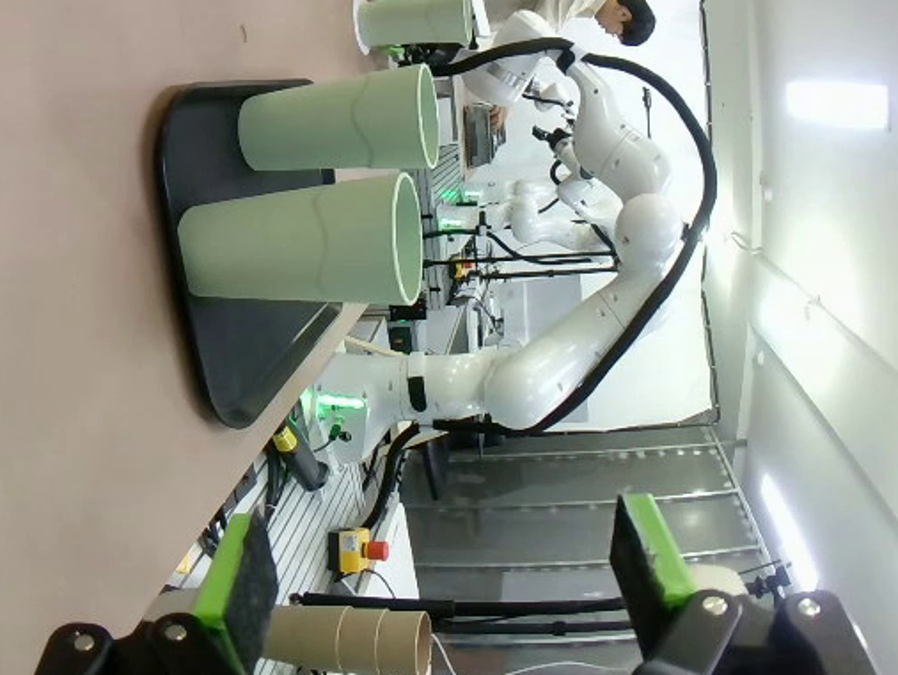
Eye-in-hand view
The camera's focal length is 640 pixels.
The length of the cups is about 0.17 m.
The breadth of the cups is about 0.07 m.
The cups is at a depth of 0.38 m.
